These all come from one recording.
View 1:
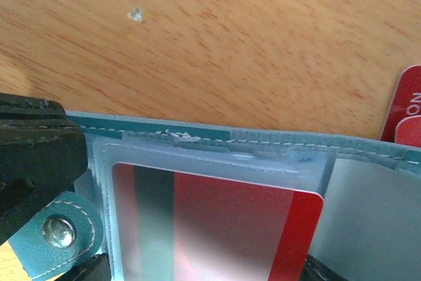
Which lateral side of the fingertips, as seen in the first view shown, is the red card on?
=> right
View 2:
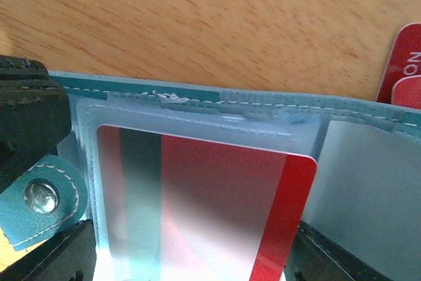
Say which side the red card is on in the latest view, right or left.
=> right
